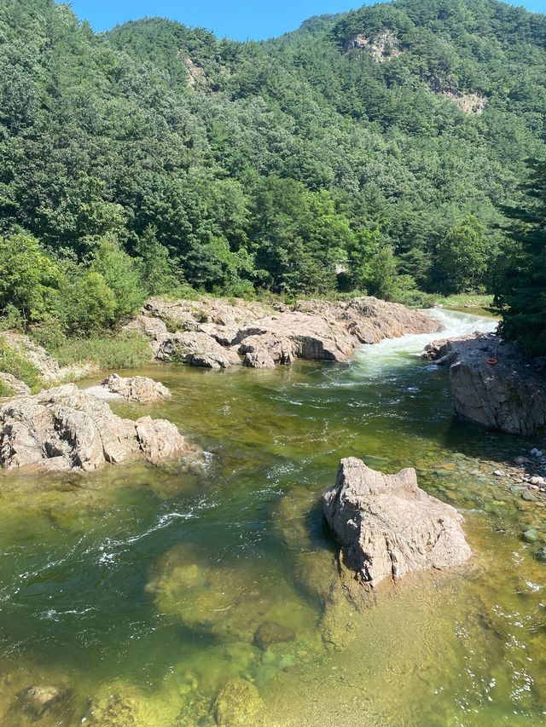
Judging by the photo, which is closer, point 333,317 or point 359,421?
point 359,421

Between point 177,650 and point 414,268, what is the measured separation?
66424mm

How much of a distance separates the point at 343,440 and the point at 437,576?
23.2 ft

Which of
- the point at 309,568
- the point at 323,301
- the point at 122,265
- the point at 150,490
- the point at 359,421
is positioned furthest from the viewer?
the point at 323,301

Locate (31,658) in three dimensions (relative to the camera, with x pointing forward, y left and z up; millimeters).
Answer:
(6469, 3537, -4332)

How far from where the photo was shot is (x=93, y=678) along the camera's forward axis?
6.18 metres

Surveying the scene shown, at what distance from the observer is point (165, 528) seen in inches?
383

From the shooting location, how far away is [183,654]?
258 inches

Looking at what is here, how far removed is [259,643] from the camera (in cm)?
675

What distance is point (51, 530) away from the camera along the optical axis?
379 inches

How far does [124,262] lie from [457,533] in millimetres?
36348

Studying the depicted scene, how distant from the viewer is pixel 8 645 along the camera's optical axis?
263 inches

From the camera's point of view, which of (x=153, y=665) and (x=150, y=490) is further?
(x=150, y=490)

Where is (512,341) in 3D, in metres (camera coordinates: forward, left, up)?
(19.53, -10.60, 0.98)

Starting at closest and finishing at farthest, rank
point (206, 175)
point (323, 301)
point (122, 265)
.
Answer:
1. point (122, 265)
2. point (323, 301)
3. point (206, 175)

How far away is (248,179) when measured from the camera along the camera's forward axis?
69.7m

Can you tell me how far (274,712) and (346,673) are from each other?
117 centimetres

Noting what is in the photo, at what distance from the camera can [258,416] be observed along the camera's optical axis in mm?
17531

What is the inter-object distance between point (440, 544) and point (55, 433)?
1071cm

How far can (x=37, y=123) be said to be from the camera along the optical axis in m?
53.3

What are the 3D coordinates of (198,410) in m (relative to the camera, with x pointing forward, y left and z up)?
(18.05, 3.06, -1.92)

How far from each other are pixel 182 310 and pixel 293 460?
82.0 ft

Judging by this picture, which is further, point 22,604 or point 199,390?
point 199,390
